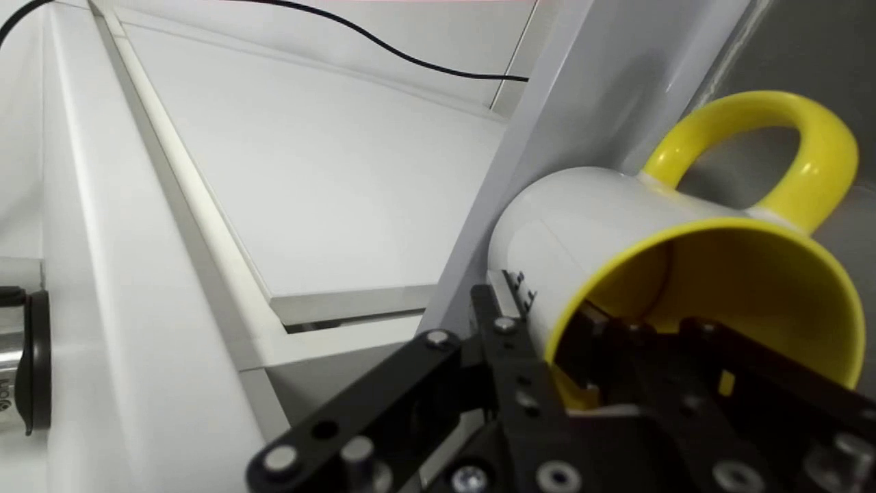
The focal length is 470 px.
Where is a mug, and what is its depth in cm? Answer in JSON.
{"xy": [606, 240], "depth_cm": 12.3}
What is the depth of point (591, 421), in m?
0.090
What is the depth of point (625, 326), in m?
0.122
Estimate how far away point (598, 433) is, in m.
0.088
